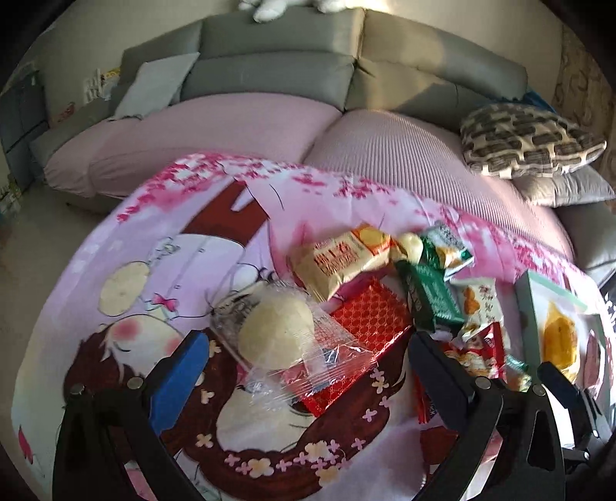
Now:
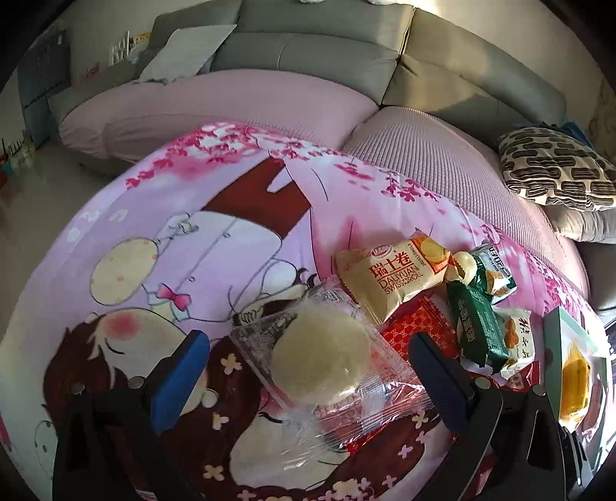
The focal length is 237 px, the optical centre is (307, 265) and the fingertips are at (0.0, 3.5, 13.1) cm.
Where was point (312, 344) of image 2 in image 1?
[266, 324]
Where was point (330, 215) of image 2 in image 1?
[285, 222]
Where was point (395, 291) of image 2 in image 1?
[334, 274]
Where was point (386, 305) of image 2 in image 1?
[328, 286]
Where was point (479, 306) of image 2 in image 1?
[425, 279]
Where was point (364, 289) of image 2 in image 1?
[311, 277]
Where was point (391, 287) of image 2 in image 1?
[331, 271]
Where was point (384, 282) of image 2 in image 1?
[325, 268]
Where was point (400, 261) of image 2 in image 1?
[340, 249]
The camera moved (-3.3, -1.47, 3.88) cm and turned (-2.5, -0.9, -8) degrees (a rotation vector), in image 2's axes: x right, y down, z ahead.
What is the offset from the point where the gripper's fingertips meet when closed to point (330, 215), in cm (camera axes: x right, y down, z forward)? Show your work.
In image 1: (285, 222)
Lens distortion: small
With the camera's turn undone = (285, 222) rotated by (2.5, 0.9, 8) degrees = (296, 209)
Shift in x = 296 - 330 = -34 px
Pixels from centre = 296 - 307 = -11 px
Depth = (focal length * move right - pixels from centre * move ahead) / shift = (237 * (-3.3) - (-11) * 3.88) / (-34) = (-782.1 - (-42.68)) / (-34) = -739.42 / (-34) = 21.7 cm
Right of the camera ~ 2.2 cm
Down from the camera ~ -4.7 cm
From the fingertips = (right, down, depth) - fingertips = (2.2, -4.7, 21.7) - (0.0, 3.5, 13.1) = (2.2, -8.2, 8.6) cm
Between the fingers? no
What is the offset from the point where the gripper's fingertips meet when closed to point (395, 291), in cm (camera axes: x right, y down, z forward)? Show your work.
In image 1: (334, 274)
Lens distortion: small
With the camera's turn undone = (334, 274) rotated by (2.5, 0.9, 8) degrees = (337, 268)
Shift in x = 337 - 395 = -58 px
Pixels from centre = 337 - 307 = 30 px
Depth = (focal length * move right - pixels from centre * move ahead) / shift = (237 * (-3.3) - 30 * 3.88) / (-58) = (-782.1 - 116.4) / (-58) = -898.5 / (-58) = 15.5 cm
Right of the camera ~ 6.1 cm
Down from the camera ~ 1.8 cm
From the fingertips = (right, down, depth) - fingertips = (6.1, 1.8, 15.5) - (0.0, 3.5, 13.1) = (6.1, -1.7, 2.4) cm
Between the fingers? no
